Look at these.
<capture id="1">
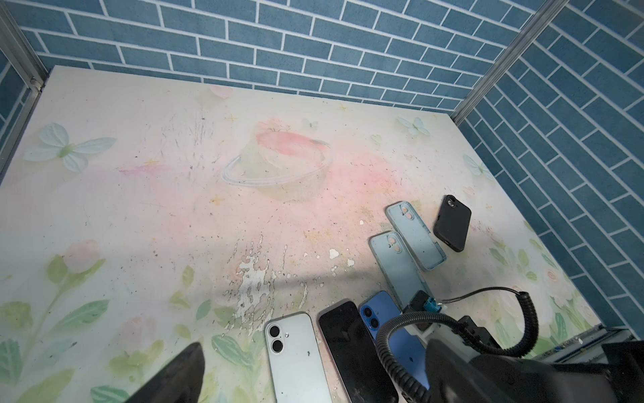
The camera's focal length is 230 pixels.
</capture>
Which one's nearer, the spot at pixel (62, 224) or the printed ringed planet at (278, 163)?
spot at pixel (62, 224)
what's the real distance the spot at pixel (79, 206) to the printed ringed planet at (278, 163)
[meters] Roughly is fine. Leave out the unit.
0.33
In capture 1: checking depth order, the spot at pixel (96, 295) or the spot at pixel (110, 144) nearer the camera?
spot at pixel (96, 295)
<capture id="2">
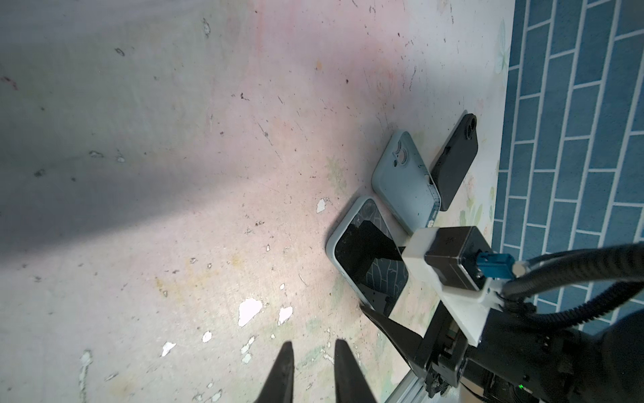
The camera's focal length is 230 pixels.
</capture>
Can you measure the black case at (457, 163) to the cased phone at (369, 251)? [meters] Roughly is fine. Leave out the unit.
0.23
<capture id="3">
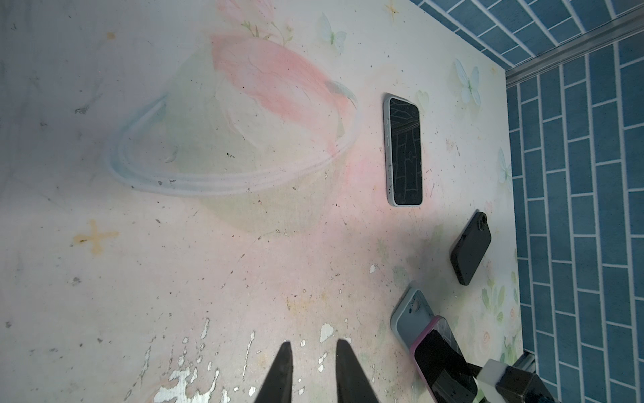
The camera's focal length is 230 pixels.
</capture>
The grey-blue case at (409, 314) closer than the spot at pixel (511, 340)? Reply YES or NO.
YES
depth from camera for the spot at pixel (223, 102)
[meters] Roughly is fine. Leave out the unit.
0.22
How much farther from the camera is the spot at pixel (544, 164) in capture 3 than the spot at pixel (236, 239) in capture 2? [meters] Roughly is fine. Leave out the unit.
0.44
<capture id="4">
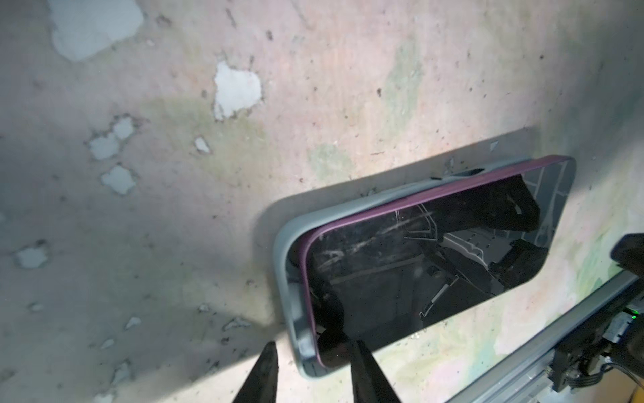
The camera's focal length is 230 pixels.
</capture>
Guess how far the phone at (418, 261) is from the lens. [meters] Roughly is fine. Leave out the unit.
0.10
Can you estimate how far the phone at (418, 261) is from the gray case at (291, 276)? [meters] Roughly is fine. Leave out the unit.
0.06
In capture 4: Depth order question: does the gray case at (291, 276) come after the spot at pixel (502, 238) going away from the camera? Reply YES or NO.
NO
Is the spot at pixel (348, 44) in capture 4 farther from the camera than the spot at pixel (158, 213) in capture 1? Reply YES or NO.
NO
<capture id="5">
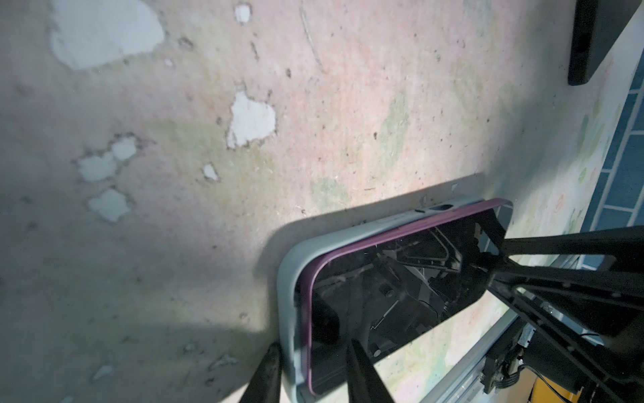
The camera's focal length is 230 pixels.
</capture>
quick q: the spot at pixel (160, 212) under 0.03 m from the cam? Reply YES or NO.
NO
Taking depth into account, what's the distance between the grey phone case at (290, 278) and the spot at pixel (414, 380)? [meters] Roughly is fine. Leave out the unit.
0.17
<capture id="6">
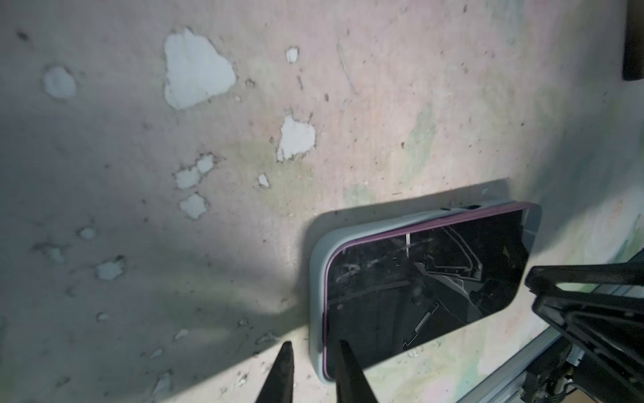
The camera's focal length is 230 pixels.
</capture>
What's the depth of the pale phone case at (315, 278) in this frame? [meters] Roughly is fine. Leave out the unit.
0.09
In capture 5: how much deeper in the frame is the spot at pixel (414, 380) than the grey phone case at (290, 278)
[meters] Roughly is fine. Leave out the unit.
0.10
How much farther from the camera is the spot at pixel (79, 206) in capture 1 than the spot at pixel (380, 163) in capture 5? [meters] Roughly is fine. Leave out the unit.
0.24
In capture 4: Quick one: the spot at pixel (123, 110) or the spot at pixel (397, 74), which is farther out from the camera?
spot at pixel (397, 74)
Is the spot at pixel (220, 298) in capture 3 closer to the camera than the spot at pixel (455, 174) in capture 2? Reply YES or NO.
YES
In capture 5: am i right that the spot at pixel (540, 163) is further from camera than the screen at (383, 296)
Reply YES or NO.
YES
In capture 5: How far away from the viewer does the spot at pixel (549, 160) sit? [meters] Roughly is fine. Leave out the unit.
0.22
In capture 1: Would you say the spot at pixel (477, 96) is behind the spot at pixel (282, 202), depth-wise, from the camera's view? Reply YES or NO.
YES
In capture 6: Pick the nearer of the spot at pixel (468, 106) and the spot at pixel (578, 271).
spot at pixel (468, 106)
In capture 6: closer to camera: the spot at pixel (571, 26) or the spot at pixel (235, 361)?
spot at pixel (235, 361)
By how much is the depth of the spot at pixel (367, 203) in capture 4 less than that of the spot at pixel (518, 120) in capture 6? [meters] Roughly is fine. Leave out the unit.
0.05
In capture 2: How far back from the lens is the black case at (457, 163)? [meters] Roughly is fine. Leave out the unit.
0.35
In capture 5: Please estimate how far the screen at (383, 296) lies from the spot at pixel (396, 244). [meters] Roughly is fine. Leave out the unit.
0.02
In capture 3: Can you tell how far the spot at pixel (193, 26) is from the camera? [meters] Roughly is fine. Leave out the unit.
0.20
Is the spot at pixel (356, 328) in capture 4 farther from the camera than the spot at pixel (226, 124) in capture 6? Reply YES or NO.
YES
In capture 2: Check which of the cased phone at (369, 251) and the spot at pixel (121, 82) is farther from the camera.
cased phone at (369, 251)
